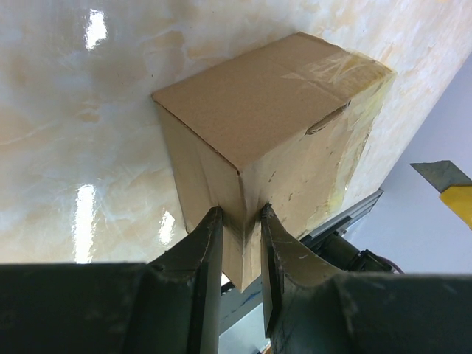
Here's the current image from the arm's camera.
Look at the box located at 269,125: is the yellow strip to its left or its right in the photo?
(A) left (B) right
(B)
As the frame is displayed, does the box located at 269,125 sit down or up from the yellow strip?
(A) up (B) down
(A)
